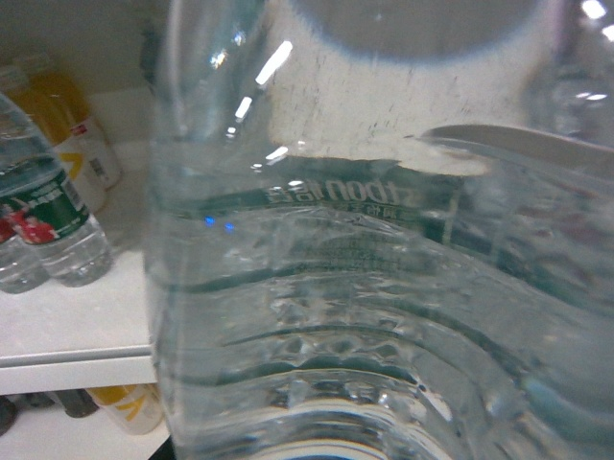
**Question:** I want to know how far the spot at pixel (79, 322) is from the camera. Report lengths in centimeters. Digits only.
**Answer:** 36.4

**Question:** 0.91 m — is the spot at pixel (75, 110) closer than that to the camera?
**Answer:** Yep

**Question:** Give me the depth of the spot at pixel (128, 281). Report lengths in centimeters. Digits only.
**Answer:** 39.9

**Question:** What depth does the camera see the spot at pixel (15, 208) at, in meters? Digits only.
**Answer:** 0.330

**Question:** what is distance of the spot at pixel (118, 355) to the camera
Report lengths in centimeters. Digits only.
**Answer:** 33.6

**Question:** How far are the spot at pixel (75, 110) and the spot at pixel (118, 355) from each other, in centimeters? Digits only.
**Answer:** 34.2

